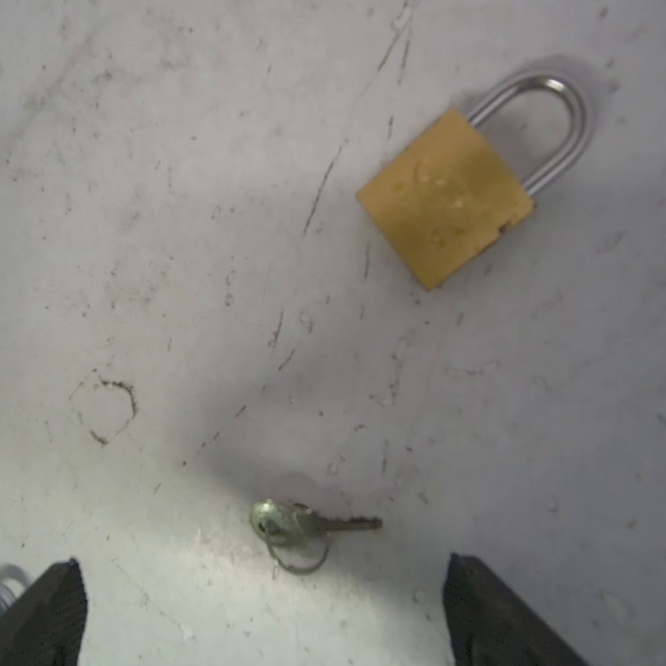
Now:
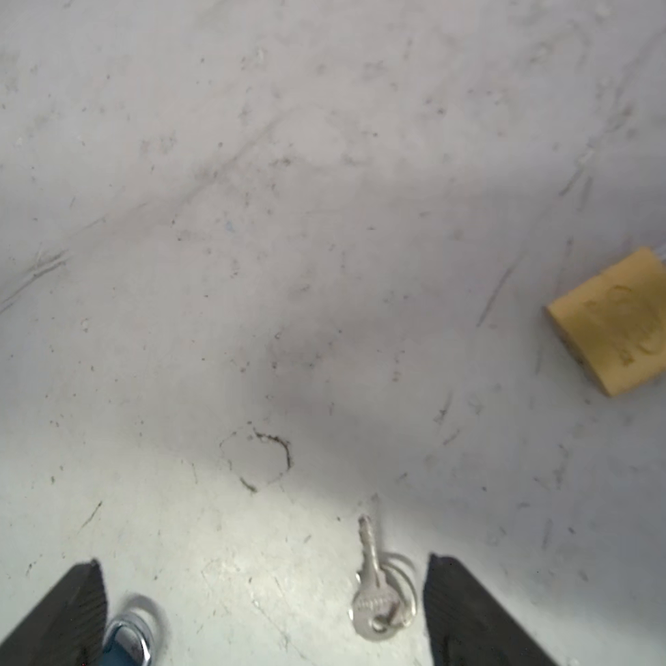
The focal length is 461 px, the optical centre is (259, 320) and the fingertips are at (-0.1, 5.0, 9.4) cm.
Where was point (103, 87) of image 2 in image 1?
out of view
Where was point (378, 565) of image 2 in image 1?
[224, 508]
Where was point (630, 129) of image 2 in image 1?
out of view
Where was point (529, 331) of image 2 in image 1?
[356, 231]
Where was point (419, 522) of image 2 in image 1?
[261, 458]
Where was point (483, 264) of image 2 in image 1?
[305, 162]
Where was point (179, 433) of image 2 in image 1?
[31, 390]
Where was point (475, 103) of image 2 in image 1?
out of view
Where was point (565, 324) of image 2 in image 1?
[377, 216]
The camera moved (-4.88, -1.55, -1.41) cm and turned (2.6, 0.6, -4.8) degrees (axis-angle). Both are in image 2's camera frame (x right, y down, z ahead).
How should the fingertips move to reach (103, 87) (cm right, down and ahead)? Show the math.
In image 1: out of view, so can't triangulate
Estimated depth ≈ 18.1 cm
Right of the camera ≈ -6.2 cm
Down from the camera ≈ -8.6 cm
Offset = (right, down, depth) − fingertips = (-6.2, -8.6, 18.1) − (-0.1, 5.0, 9.4) = (-6.1, -13.6, 8.7) cm
Is that point where the fingertips would close? no
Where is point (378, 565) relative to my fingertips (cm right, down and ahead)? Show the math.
In image 1: (224, 508)
Lens distortion: small
With the camera's turn undone = (224, 508) rotated by (-2.6, -0.6, 4.8) degrees = (202, 529)
Disparity in x = 202 − 378 = -176 px
Pixels from centre = 202 − 259 = -57 px
Depth = (focal length × move right − pixels from centre × move ahead) / disparity = (461 × (-4.88) − (-57) × (-1.41)) / (-176) = (-2249.68 − 80.37) / (-176) = -2330.05 / (-176) = 13.2 cm
Right of the camera ≈ 3.4 cm
Down from the camera ≈ 6.6 cm
Offset = (right, down, depth) − fingertips = (3.4, 6.6, 13.2) − (-0.1, 5.0, 9.4) = (3.5, 1.6, 3.8) cm
Is that point where the fingertips would close? no
